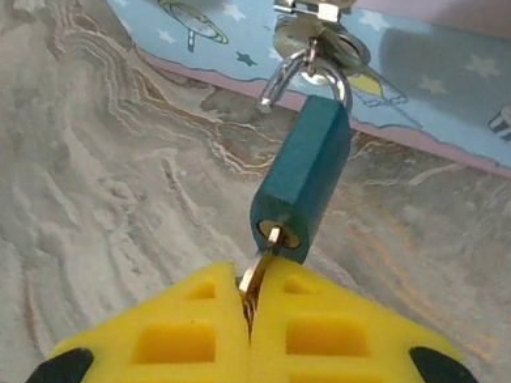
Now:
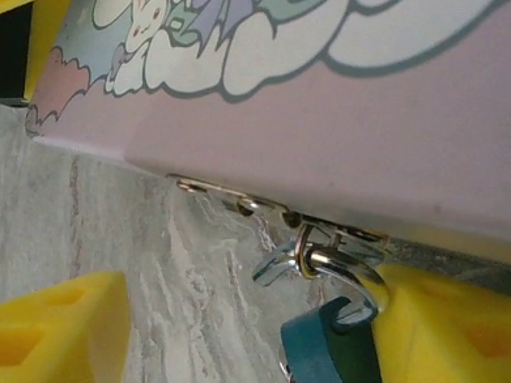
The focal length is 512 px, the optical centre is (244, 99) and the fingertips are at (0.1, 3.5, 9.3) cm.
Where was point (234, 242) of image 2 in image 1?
[173, 151]
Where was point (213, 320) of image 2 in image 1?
[146, 223]
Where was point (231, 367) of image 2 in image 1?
[177, 262]
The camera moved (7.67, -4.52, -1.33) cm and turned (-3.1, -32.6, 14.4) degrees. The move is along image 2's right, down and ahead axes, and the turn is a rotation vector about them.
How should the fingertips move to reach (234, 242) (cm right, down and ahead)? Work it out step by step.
Match in image 1: (173, 151)
Lens distortion: small
Without the rotation = (173, 151) rotated by (3.1, 32.6, -14.4) degrees = (490, 104)
Disparity in x = 490 - 234 = 256 px
Pixels from centre = 490 - 244 = 246 px
Depth = (focal length · move right - pixels from centre · move ahead) / disparity = (512 · 7.67 - 246 · (-1.33)) / 256 = (3927.04 - (-327.18)) / 256 = 4254.22 / 256 = 16.6 cm
Right of the camera = (x - centre x) · depth / focal length = (234 - 244) · 16.6 / 512 = -0.3 cm
Down from the camera = (y - centre y) · depth / focal length = (242 - 99) · 16.6 / 512 = 4.6 cm
Offset = (right, down, depth) - fingertips = (-0.3, 4.6, 16.6) - (0.1, 3.5, 9.3) = (-0.4, 1.1, 7.3) cm
Between the fingers? no
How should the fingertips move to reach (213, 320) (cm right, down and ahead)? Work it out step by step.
Match in image 1: (146, 223)
Lens distortion: small
Without the rotation = (146, 223) rotated by (3.1, 32.6, -14.4) degrees = (479, 184)
Disparity in x = 479 - 213 = 266 px
Pixels from centre = 479 - 244 = 235 px
Depth = (focal length · move right - pixels from centre · move ahead) / disparity = (512 · 7.67 - 235 · (-1.33)) / 266 = (3927.04 - (-312.55)) / 266 = 4239.59 / 266 = 15.9 cm
Right of the camera = (x - centre x) · depth / focal length = (213 - 244) · 15.9 / 512 = -1.0 cm
Down from the camera = (y - centre y) · depth / focal length = (320 - 99) · 15.9 / 512 = 6.9 cm
Offset = (right, down, depth) - fingertips = (-1.0, 6.9, 15.9) - (0.1, 3.5, 9.3) = (-1.1, 3.4, 6.6) cm
Between the fingers? no
